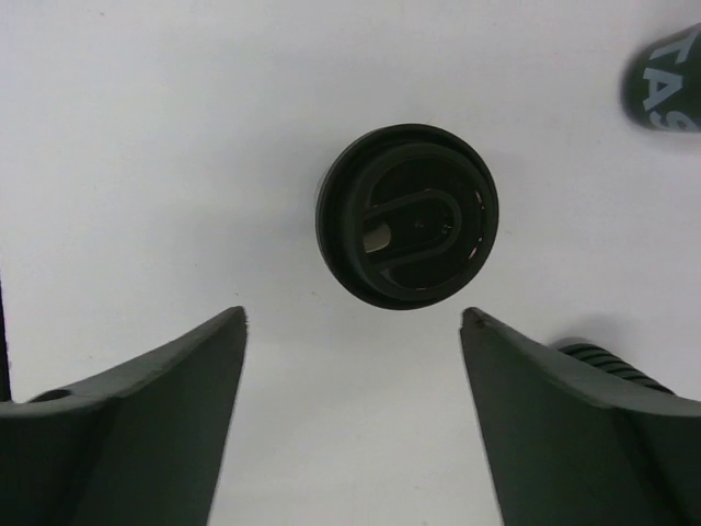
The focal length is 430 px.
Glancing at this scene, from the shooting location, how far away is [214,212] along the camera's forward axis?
27.0cm

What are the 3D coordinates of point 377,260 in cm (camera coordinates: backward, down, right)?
(-19.5, -0.3, 1.0)

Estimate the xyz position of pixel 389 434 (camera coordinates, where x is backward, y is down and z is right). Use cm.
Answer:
(-34.4, 13.5, 2.7)

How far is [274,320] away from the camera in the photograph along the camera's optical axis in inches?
11.70

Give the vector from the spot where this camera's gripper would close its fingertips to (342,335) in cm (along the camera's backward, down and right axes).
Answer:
(-16.4, 3.4, -0.8)

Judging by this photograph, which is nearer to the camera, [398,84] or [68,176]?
[68,176]

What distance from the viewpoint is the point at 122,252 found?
10.30 inches

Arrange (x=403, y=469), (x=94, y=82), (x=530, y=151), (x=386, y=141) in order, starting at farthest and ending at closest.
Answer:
(x=403, y=469)
(x=530, y=151)
(x=94, y=82)
(x=386, y=141)

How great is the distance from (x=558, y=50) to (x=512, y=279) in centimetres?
16.9

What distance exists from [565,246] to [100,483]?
35.0 centimetres

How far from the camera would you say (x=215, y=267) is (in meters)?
0.278

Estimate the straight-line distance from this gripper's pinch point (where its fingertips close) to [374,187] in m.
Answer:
0.064

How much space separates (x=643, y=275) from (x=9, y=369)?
0.482 meters

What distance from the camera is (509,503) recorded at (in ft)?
0.336

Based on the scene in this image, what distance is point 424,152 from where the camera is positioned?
188mm

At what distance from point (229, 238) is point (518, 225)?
0.699 ft

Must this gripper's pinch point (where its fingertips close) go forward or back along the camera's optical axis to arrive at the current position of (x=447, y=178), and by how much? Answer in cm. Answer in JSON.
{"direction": "forward", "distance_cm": 4.4}

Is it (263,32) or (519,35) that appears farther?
(519,35)

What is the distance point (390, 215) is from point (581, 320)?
0.257 metres

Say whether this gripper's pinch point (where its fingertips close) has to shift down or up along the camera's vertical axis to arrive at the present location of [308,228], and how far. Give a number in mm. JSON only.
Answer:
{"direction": "up", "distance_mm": 42}

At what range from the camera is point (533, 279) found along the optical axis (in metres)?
0.343

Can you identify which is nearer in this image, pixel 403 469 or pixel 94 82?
pixel 94 82

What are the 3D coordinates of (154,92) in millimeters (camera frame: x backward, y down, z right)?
(-246, -100, -116)

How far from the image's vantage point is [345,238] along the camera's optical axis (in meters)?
0.190

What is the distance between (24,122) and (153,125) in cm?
6.6

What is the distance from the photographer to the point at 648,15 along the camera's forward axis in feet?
1.030

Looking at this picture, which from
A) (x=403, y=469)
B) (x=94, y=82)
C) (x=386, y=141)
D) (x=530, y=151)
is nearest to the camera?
(x=386, y=141)
